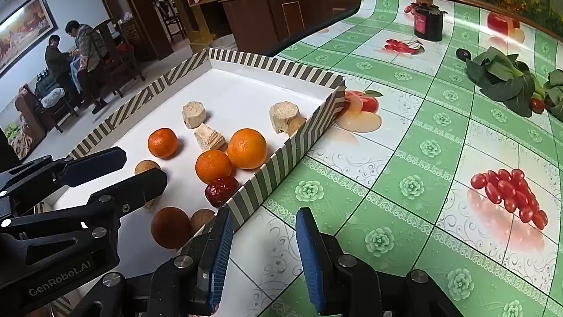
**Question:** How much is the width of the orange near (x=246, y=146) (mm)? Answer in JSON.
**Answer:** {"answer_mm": 32}

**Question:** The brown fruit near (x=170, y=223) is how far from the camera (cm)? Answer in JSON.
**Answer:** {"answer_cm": 16.0}

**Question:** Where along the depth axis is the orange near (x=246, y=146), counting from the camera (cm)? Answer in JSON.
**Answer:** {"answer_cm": 19.3}

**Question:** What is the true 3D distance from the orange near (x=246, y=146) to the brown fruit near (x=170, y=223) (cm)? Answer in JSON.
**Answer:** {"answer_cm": 8.3}

